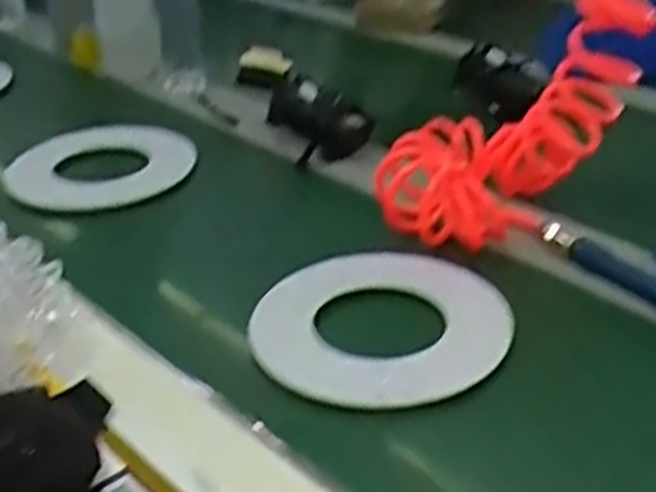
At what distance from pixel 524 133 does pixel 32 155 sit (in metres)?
0.502

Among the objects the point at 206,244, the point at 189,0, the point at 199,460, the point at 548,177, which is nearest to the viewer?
the point at 199,460

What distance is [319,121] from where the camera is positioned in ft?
3.135

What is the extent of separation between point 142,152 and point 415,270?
1.198 feet

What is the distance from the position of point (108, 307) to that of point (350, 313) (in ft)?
1.087

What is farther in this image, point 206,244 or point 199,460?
point 206,244

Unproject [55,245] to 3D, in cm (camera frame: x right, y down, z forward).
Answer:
(-25.8, -0.1, 86.6)

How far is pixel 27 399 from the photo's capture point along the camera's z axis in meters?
0.604

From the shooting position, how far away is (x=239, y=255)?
0.968 m

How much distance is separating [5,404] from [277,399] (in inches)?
6.98

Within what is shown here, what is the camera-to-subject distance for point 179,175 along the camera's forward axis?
36.69 inches

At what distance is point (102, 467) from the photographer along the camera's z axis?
563 mm

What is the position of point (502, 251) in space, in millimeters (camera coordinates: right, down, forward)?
(147, 5, 766)

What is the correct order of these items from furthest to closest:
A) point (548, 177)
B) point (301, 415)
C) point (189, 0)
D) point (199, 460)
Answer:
point (189, 0), point (548, 177), point (301, 415), point (199, 460)

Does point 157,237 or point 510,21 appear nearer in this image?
point 157,237

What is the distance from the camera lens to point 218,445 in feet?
1.864

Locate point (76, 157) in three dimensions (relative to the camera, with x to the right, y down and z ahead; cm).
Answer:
(-25.5, -9.0, 92.9)

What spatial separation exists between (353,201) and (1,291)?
1.439ft

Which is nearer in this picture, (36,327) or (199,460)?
(199,460)

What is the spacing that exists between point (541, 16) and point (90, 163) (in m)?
0.753

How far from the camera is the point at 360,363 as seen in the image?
64.2 centimetres

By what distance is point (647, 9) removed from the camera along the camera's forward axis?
0.714 metres

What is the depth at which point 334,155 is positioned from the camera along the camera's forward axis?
3.073ft
